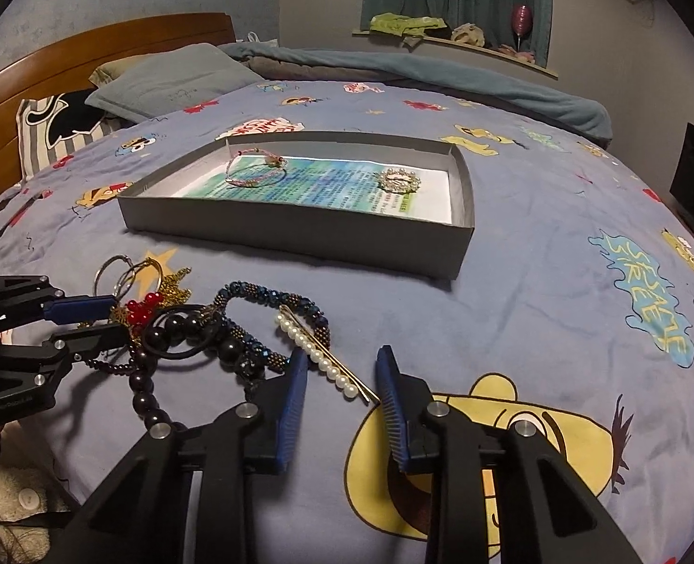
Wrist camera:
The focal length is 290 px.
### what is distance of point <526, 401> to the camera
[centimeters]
The depth is 11.0 cm.

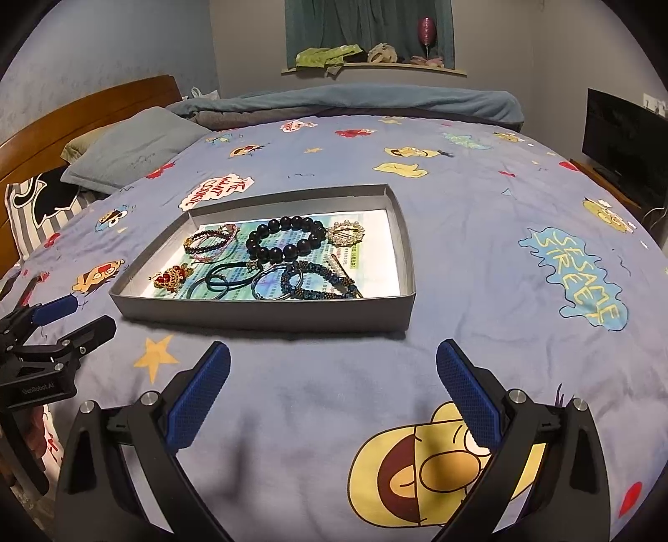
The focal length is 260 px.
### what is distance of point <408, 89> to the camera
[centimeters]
The depth is 92.3 cm.

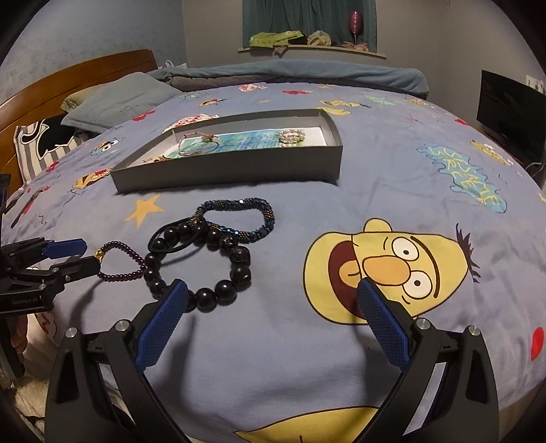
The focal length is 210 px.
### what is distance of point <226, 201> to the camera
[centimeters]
The depth is 18.5 cm.

